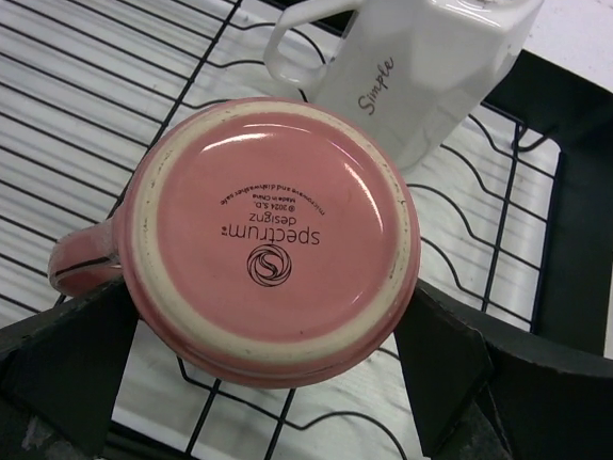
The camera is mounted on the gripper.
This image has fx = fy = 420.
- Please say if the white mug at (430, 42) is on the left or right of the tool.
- The answer is right.
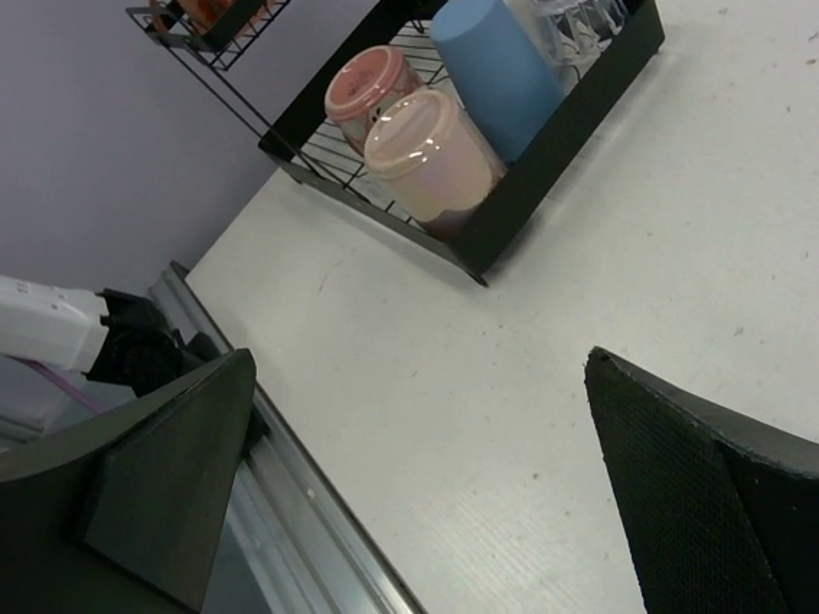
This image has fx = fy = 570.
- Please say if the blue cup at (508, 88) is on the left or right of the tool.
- The answer is right.
